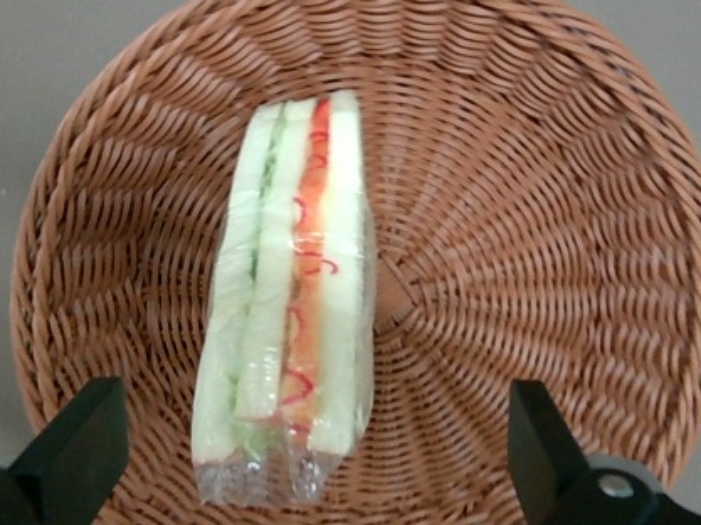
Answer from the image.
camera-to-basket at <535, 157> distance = 30.4 cm
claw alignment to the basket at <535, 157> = right 8.9 cm and up 4.0 cm
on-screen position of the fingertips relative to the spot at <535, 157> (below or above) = below
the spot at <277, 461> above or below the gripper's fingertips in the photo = below
